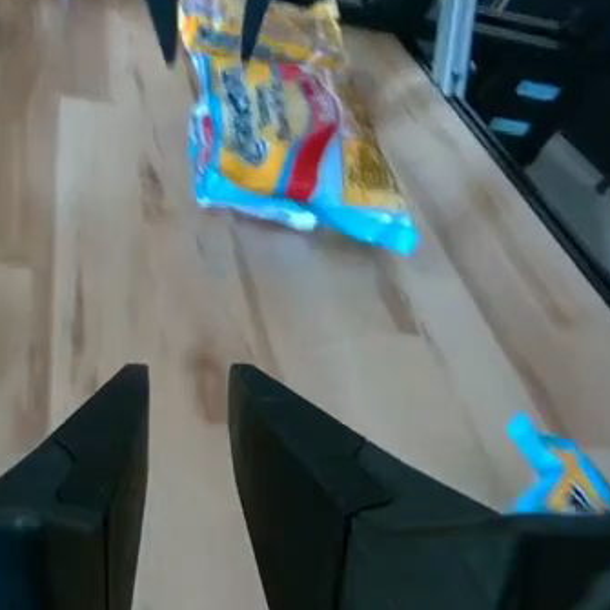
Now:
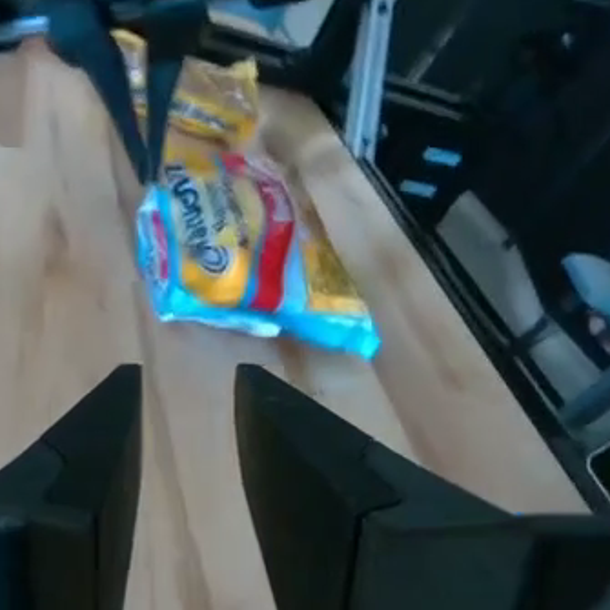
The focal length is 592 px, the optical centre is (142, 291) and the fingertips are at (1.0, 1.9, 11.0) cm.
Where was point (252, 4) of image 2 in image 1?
out of view
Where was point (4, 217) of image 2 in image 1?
[101, 168]
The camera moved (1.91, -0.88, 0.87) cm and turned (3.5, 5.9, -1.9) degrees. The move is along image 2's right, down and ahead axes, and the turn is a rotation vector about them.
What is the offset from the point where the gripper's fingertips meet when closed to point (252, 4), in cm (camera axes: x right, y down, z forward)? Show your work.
Same point in image 1: out of view, so can't triangulate
Depth: about 28.6 cm
Right of the camera: about 5.4 cm
Down from the camera: about -14.0 cm
Offset = (right, down, depth) - fingertips = (5.4, -14.0, 28.6) - (1.0, 1.9, 11.0) = (4.4, -15.9, 17.6) cm
If I closed now, would that point be between the fingertips? no
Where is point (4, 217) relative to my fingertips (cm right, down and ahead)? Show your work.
Same point in image 1: (101, 168)
Lens distortion: small
With the camera's turn undone = (101, 168) rotated by (-3.5, -5.9, 1.9) degrees = (43, 202)
Shift in x = 43 - 4 = 39 px
Pixels from centre = 43 - 142 = -99 px
Depth = (focal length * move right - pixels from centre * move ahead) / shift = (592 * 1.91 - (-99) * 0.87) / 39 = (1130.72 - (-86.13)) / 39 = 1216.85 / 39 = 31.2 cm
Right of the camera = (x - centre x) * depth / focal length = (4 - 142) * 31.2 / 592 = -7.3 cm
Down from the camera = (y - centre y) * depth / focal length = (217 - 291) * 31.2 / 592 = -3.9 cm
Offset = (right, down, depth) - fingertips = (-7.3, -3.9, 31.2) - (1.0, 1.9, 11.0) = (-8.3, -5.8, 20.2) cm
If I closed now, would that point be between the fingertips? no
